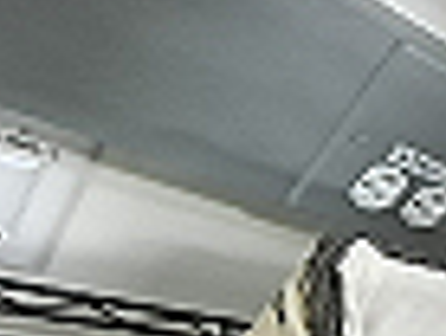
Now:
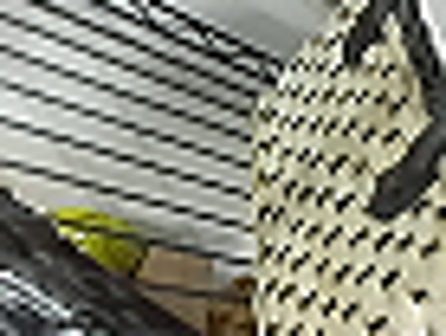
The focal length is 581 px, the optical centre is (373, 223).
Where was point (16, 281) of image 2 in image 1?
out of view
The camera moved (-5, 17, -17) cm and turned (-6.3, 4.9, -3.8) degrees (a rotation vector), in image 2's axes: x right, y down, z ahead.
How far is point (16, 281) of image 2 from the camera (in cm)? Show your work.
Match in image 1: out of view, so can't triangulate
Depth ≈ 46.9 cm
